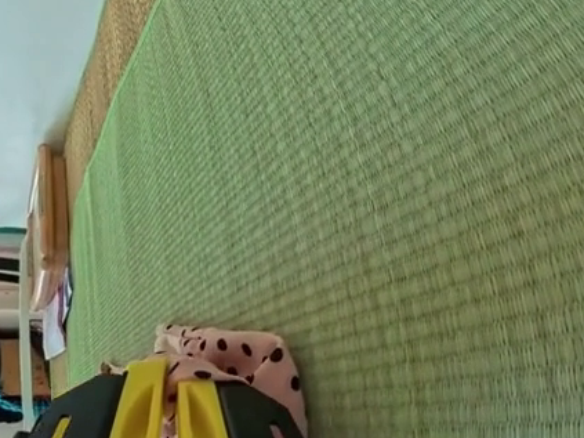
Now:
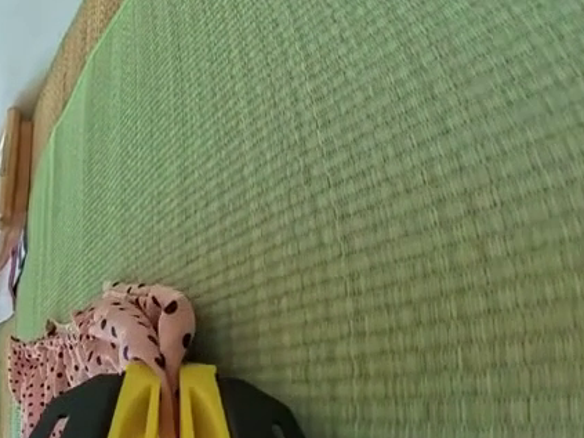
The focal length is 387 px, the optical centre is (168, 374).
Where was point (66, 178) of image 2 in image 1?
[106, 222]
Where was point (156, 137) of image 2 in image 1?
[196, 194]
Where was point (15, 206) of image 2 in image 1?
[57, 244]
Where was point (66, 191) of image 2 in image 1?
[107, 236]
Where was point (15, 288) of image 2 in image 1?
[65, 324]
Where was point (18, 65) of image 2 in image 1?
[42, 103]
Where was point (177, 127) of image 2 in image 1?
[217, 186]
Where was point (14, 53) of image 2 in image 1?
[36, 91]
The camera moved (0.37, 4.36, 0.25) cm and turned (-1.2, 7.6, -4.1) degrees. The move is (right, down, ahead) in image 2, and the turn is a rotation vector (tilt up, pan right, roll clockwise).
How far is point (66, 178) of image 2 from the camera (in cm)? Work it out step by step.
Same point in image 1: (106, 222)
Lens distortion: too large to triangulate
Depth ≈ 49.9 cm
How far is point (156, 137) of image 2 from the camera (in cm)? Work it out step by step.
Same point in image 1: (196, 194)
Lens distortion: too large to triangulate
Depth ≈ 27.1 cm
